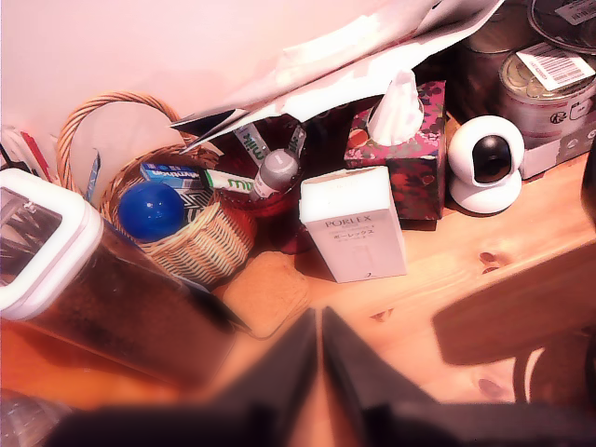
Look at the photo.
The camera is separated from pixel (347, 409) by 8.6 centimetres.
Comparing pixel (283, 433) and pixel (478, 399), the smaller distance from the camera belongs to pixel (283, 433).
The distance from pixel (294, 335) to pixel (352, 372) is 2.3 centimetres.
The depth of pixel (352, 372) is 9.0 centimetres.
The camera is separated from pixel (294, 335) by 10.9 centimetres.
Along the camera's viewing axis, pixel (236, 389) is 8.4 centimetres out.
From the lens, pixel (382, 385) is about 8.4 centimetres away.
